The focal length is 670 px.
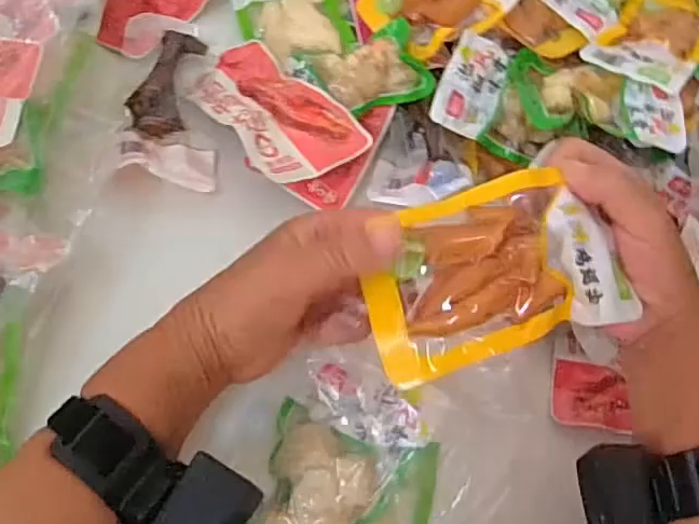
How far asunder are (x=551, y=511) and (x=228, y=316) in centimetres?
21.0

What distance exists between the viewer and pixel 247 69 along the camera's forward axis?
1.509 feet

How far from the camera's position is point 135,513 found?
26.0 centimetres

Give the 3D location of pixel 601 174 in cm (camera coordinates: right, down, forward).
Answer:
(12.4, -4.3, 30.8)

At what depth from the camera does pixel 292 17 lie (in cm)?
49.4

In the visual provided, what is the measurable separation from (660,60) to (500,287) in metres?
0.273

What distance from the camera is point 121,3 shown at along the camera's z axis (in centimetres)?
48.8

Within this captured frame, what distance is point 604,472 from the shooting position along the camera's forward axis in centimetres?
30.4

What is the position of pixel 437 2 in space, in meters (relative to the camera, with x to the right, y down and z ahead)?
(0.066, -0.197, 0.473)

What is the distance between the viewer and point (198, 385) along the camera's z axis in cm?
29.4

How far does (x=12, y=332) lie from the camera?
0.981 ft

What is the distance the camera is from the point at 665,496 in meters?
0.298

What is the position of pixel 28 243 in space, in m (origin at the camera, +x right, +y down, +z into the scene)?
(-0.165, -0.010, 0.312)

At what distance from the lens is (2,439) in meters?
0.285
